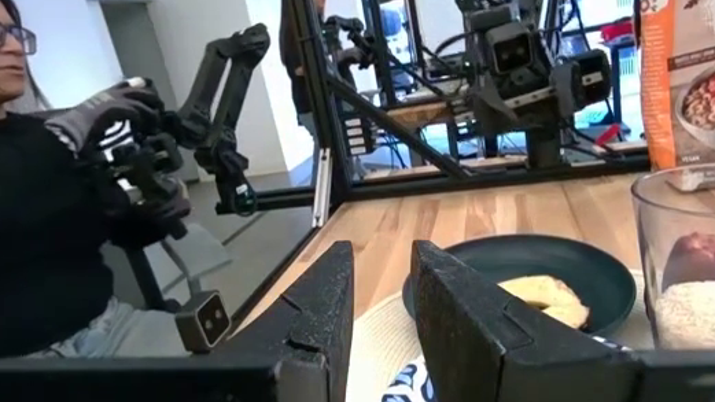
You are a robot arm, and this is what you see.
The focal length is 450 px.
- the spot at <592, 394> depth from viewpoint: 4.5 cm
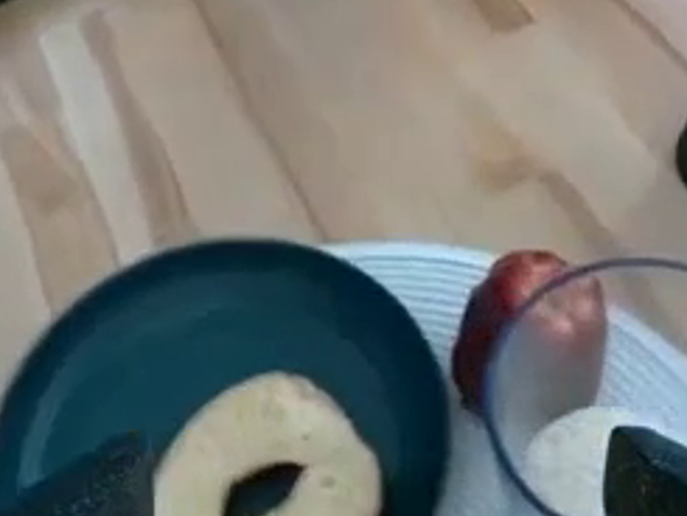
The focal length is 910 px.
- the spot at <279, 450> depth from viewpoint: 37.5 cm
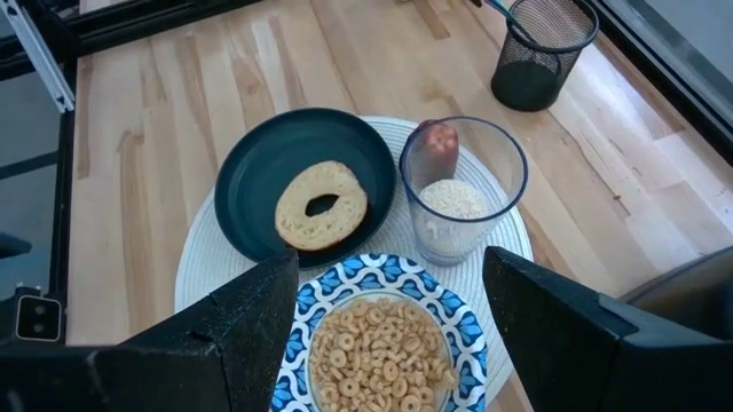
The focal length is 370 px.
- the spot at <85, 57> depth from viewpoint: 57.3 cm
